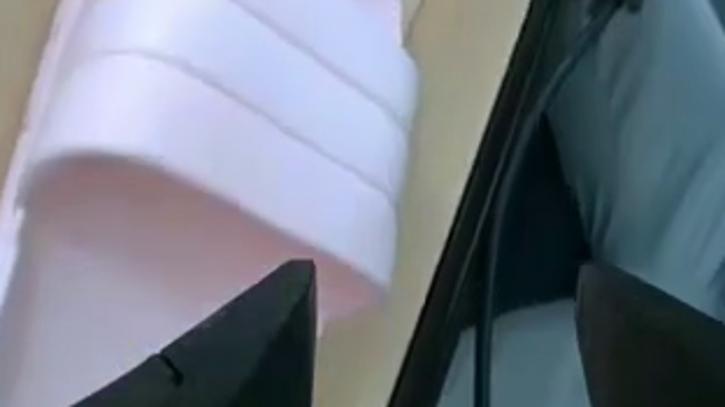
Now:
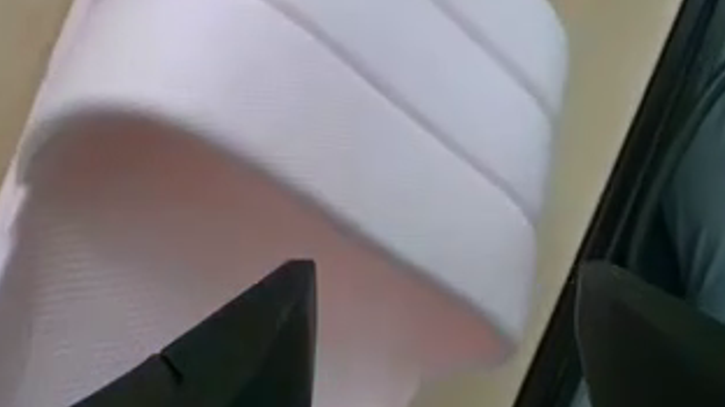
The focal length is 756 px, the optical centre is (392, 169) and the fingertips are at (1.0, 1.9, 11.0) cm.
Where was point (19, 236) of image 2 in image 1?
[22, 246]
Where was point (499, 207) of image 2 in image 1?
[371, 200]
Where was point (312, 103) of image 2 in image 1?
[231, 140]
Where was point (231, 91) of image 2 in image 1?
[173, 137]
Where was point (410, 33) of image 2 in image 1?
[291, 77]
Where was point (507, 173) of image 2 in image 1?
[376, 175]
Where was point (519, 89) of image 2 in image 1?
[382, 115]
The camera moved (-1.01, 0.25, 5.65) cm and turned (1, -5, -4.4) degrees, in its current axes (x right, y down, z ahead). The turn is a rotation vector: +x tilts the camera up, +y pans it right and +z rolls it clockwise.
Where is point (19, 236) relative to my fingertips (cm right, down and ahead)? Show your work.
In image 1: (22, 246)
Lens distortion: small
Corrected for the turn = (22, 246) rotated by (-1, 5, 4.4) degrees = (95, 231)
Parallax in x = 95 − 19 = 76 px
Pixels from centre = 95 − 392 = -297 px
Depth = (focal length × move right − pixels from centre × move ahead) ÷ parallax = (756 × (-1.01) − (-297) × 5.65) ÷ 76 = (-763.56 − (-1678.05)) ÷ 76 = 914.49 ÷ 76 = 12.0 cm
Right of the camera = (x − centre x) × depth ÷ focal length = (19 − 392) × 12.0 ÷ 756 = -5.9 cm
Down from the camera = (y − centre y) × depth ÷ focal length = (236 − 169) × 12.0 ÷ 756 = 1.1 cm
From the fingertips = (right, down, depth) − fingertips = (-5.9, 1.1, 12.0) − (1.0, 1.9, 11.0) = (-6.9, -0.8, 1.0) cm
Would closing now pinch that exact spot? no
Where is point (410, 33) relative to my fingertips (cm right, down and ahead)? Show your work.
In image 1: (291, 77)
Lens distortion: small
Corrected for the turn = (291, 77) rotated by (-1, 5, 4.4) degrees = (364, 86)
Parallax in y = 86 − 33 = 53 px
Pixels from centre = 86 − 169 = -83 px
Depth = (focal length × move down − pixels from centre × move ahead) ÷ parallax = (756 × 0.25 − (-83) × 5.65) ÷ 53 = (189 − (-468.95)) ÷ 53 = 657.95 ÷ 53 = 12.4 cm
Right of the camera = (x − centre x) × depth ÷ focal length = (410 − 392) × 12.4 ÷ 756 = 0.3 cm
Down from the camera = (y − centre y) × depth ÷ focal length = (33 − 169) × 12.4 ÷ 756 = -2.2 cm
From the fingertips = (right, down, depth) − fingertips = (0.3, -2.2, 12.4) − (1.0, 1.9, 11.0) = (-0.7, -4.1, 1.4) cm
Would closing now pinch that exact spot? no
